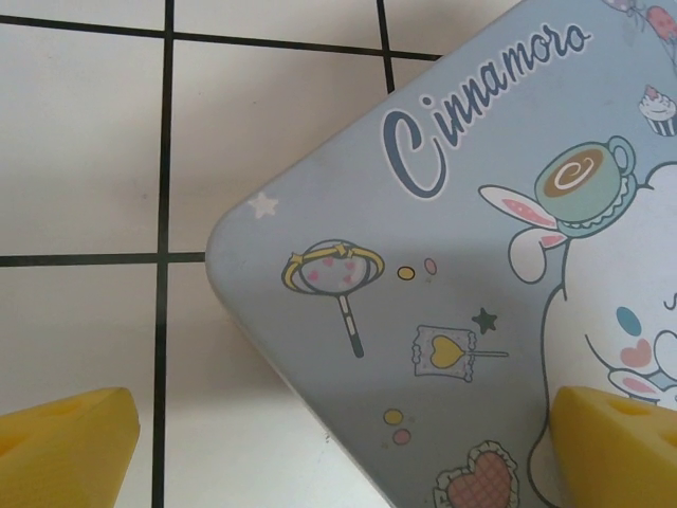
[request] Who's farther from the camera here, the spot at pixel column 575, row 193 or the spot at pixel column 222, row 366? Answer in a sentence.
[reply] The spot at pixel column 222, row 366 is the farther one.
[request] Who's farther from the camera here, the spot at pixel column 202, row 318 or the pastel blue cartoon tin box at column 444, row 265? Tell me briefly.
[reply] The spot at pixel column 202, row 318 is more distant.
[request] Camera-to-spot at pixel column 459, row 359 range? Tell me briefly.
[reply] About 91 millimeters from the camera.
[request] Could you check which is nearer to the camera, the spot at pixel column 177, row 175 or the spot at pixel column 540, row 185? Tell me briefly.
[reply] I'd say the spot at pixel column 540, row 185.
[request] Range to the spot at pixel column 43, row 399? Tell me briefly.
[reply] Around 138 millimeters.
